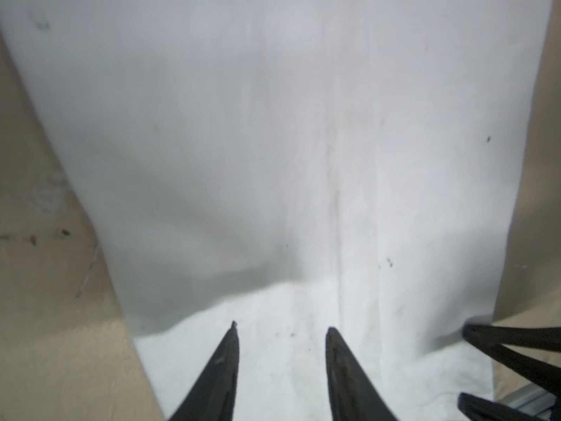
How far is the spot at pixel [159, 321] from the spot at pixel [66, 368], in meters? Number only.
0.044
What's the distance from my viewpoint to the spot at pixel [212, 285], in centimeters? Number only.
11.6
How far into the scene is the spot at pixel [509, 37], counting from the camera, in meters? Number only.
0.114
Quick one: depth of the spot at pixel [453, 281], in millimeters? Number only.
158
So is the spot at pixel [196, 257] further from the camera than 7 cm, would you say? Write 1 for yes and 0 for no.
1
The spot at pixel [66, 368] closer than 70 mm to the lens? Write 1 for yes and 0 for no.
0
